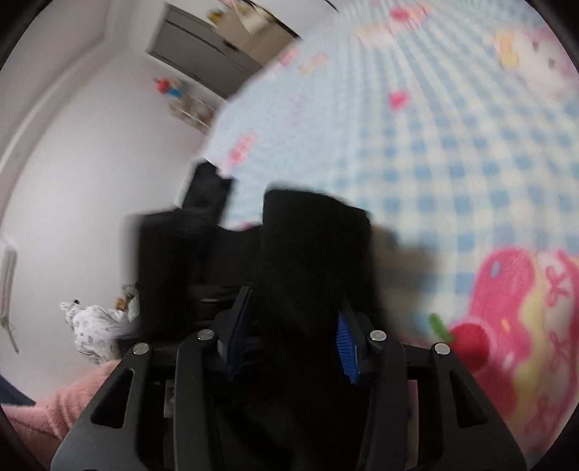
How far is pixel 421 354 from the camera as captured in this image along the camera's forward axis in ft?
0.220

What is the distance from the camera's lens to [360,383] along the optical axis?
2.49 inches

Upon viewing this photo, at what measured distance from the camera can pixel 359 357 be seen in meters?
0.069

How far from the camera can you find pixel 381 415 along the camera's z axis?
1.58 inches
